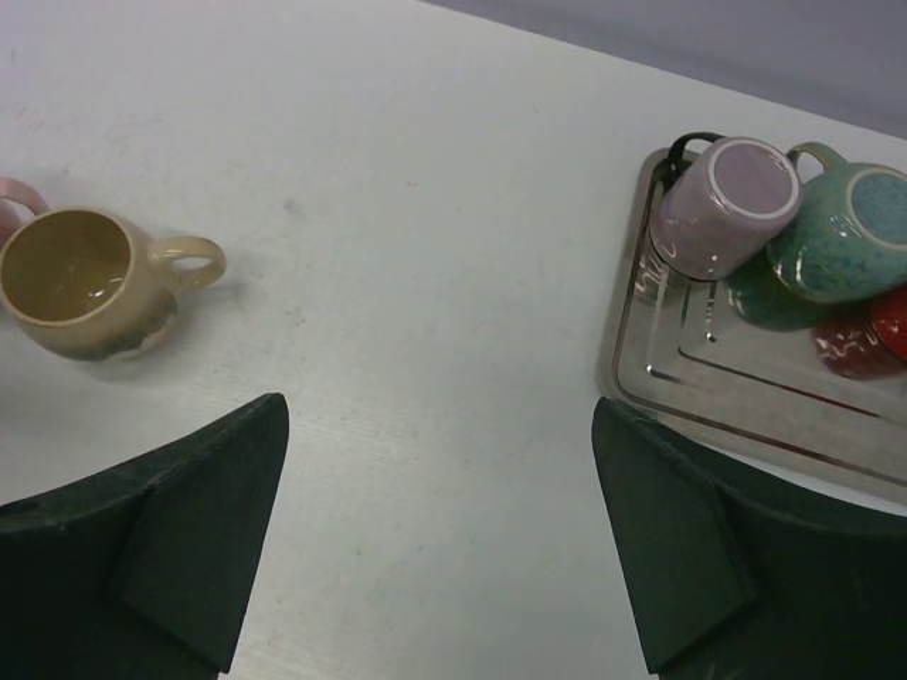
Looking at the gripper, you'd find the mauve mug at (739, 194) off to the right in this shot.
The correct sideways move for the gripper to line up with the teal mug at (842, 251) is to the right.
